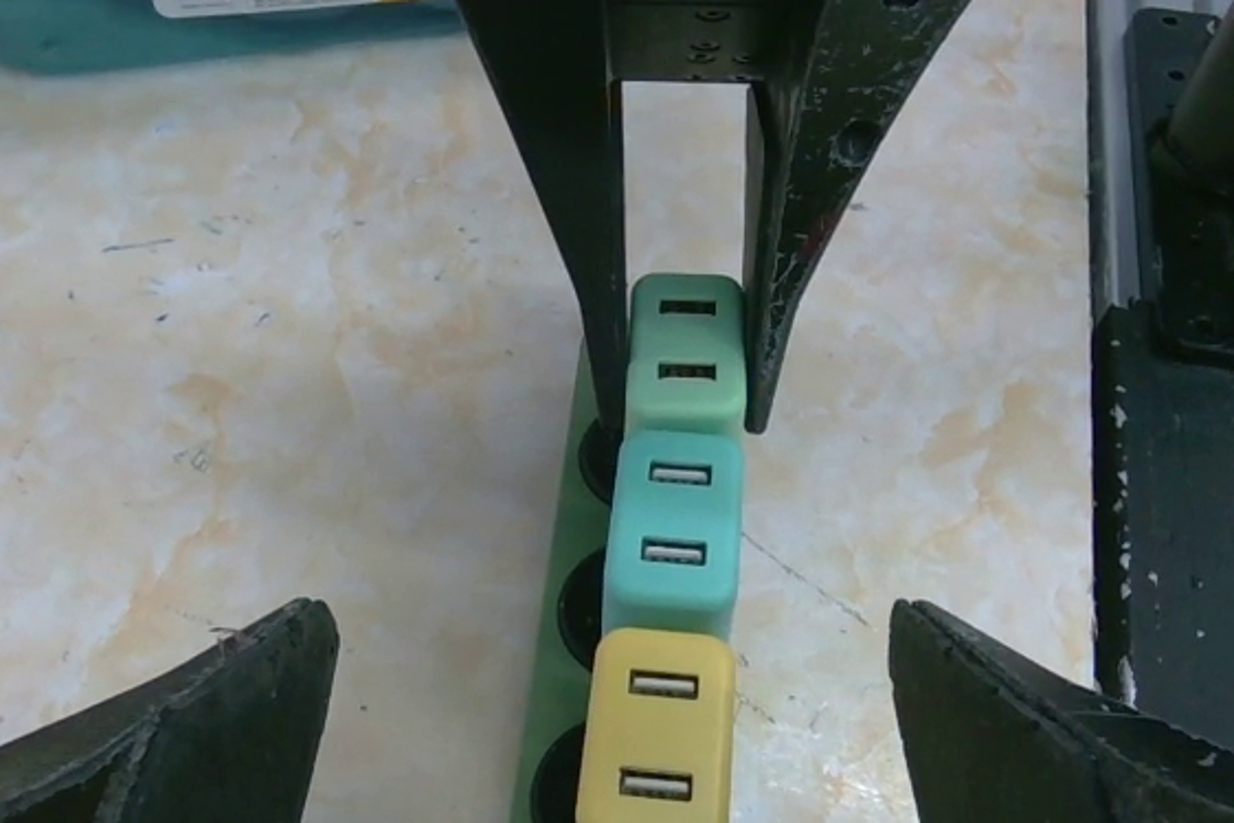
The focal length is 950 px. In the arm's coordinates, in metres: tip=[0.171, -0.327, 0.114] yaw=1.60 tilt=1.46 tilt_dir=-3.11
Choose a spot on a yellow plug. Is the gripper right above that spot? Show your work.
Yellow plug: at (659, 709)
Going straight down, the gripper lands at: (612, 689)
Offset right in the image ≈ 0.009 m
Offset up in the image ≈ -0.004 m
Image right, in the arm's axes = (cos(yaw), sin(yaw)) = (cos(1.60), sin(1.60)) = (-0.029, 1.000)
Image up, in the arm's axes = (-sin(yaw), cos(yaw)) = (-1.000, -0.029)
Move = offset right · image right + offset up · image up = 0.009 · (-0.029, 1.000) + (-0.004) · (-1.000, -0.029) = (0.004, 0.009) m
Target = tip + move = (0.171, -0.327) + (0.004, 0.009) = (0.175, -0.318) m
Length of the move = √(0.004² + 0.009²) = 0.010 m
Lined up (within 0.02 m)? 0.010 < 0.02, so yes
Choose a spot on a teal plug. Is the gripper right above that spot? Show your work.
Teal plug: at (672, 536)
Going straight down, the gripper lands at: (612, 689)
Offset right in the image ≈ 0.012 m
Offset up in the image ≈ 0.030 m
Image right, in the arm's axes = (cos(yaw), sin(yaw)) = (cos(1.60), sin(1.60)) = (-0.029, 1.000)
Image up, in the arm's axes = (-sin(yaw), cos(yaw)) = (-1.000, -0.029)
Move = offset right · image right + offset up · image up = 0.012 · (-0.029, 1.000) + 0.030 · (-1.000, -0.029) = (-0.030, 0.011) m
Target = tip + move = (0.171, -0.327) + (-0.030, 0.011) = (0.141, -0.316) m
Length of the move = √((-0.030)² + 0.011²) = 0.032 m
Lined up (within 0.02 m)? 0.032 ≥ 0.02, so no
